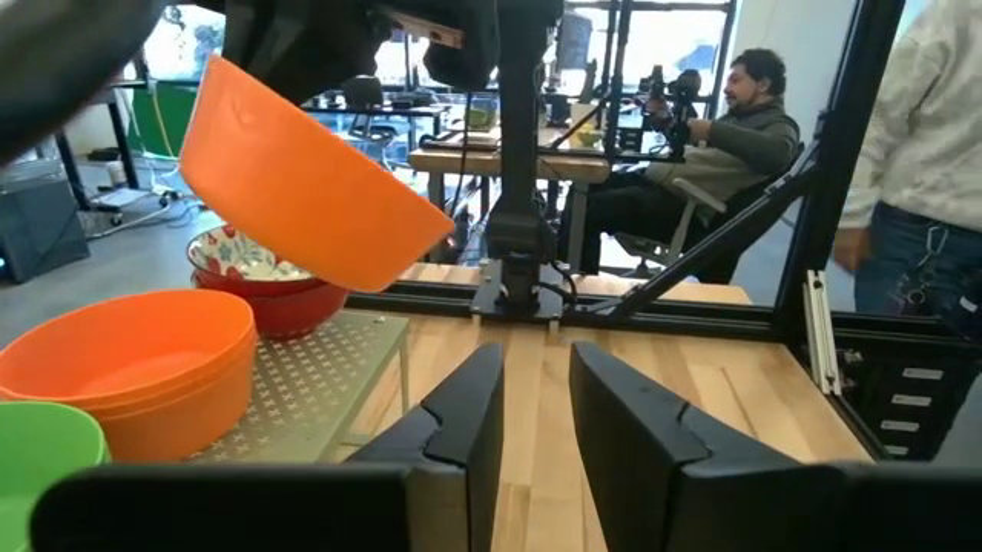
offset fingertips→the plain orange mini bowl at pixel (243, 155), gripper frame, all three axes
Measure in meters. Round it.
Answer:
left: 0.10, then up: 0.04, then forward: 0.08
